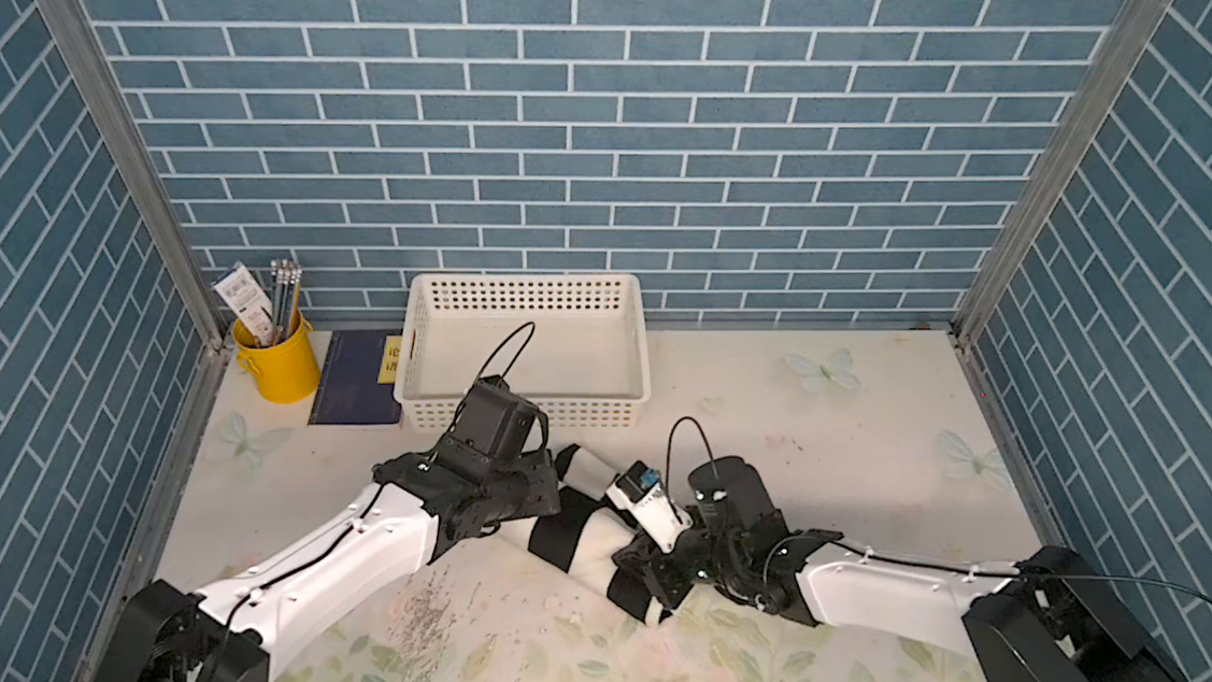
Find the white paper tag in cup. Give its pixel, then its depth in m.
(240, 290), 1.054 m
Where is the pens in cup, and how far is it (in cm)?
(287, 275), 104.7 cm
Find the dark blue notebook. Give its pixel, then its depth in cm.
(348, 389), 113.8 cm
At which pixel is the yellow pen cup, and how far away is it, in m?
(285, 369), 1.079 m
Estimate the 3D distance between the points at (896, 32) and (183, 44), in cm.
82.8
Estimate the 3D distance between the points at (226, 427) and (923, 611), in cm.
92.2
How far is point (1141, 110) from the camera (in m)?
0.911
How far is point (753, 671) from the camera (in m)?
0.892
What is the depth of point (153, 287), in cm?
110.7
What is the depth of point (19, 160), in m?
0.824
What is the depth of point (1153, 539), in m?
0.887
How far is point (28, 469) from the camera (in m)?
0.829
